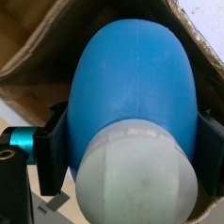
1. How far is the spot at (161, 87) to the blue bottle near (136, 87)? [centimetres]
1 cm
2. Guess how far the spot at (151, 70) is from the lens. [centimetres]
8 cm
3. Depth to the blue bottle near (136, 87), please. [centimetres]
8 cm
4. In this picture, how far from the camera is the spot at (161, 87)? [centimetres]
8 cm
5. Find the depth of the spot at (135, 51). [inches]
3 in
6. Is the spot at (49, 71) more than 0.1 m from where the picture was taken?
yes
